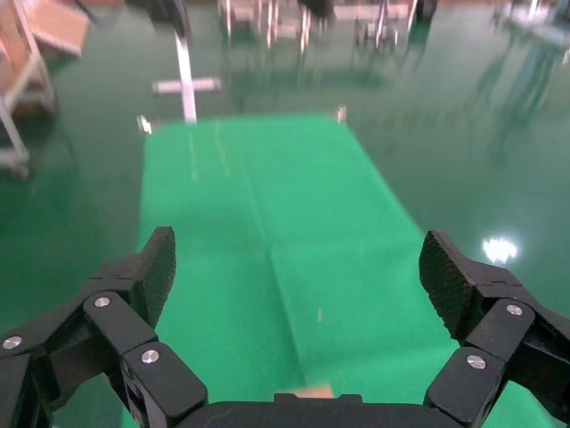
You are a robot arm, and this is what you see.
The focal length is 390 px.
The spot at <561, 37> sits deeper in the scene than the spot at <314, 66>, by 0.48 m.
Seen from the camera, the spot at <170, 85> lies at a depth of 2.84 m.
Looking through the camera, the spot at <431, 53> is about 3.39 m away.
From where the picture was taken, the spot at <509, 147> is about 2.32 m away.
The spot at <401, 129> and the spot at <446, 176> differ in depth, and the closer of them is the spot at <446, 176>.
